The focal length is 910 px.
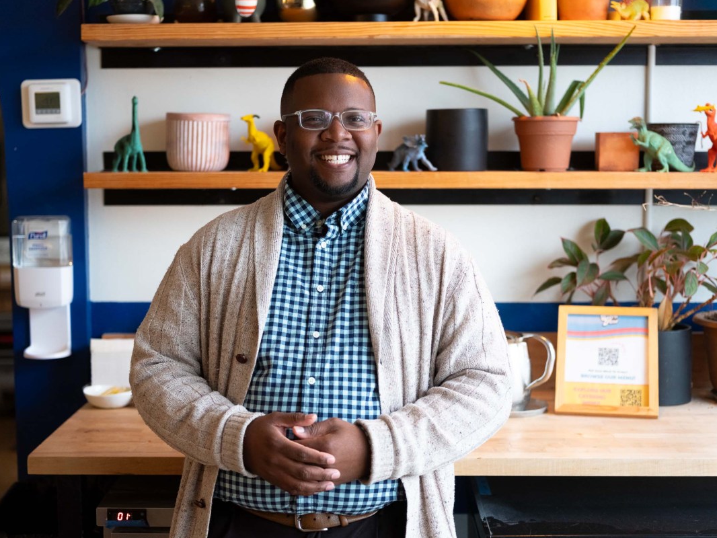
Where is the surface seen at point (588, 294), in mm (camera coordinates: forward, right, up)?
(2720, 685, -77)

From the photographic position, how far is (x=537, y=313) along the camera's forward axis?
277 centimetres

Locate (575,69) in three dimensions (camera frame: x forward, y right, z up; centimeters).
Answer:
(270, 64, 59)

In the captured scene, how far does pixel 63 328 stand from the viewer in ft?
8.89

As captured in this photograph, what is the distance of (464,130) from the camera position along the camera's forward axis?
2.53 metres

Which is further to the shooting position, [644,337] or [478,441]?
[644,337]

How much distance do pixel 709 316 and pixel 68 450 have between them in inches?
71.1

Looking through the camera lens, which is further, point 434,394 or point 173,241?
point 173,241

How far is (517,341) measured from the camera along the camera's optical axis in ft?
7.94

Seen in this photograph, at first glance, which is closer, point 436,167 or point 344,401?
point 344,401

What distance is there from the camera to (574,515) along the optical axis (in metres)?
2.14

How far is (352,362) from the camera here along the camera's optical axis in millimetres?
1594

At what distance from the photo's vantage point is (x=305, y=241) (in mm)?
1688

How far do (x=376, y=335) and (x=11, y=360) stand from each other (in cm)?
474

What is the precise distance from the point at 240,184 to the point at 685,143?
1.25 m

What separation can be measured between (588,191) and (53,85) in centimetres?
160

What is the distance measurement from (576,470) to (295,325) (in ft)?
2.77

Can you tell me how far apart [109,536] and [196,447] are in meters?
0.78

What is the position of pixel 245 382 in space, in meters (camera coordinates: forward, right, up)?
(1.59, -0.20, -0.20)

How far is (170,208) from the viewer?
273cm

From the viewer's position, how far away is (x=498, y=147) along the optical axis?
107 inches
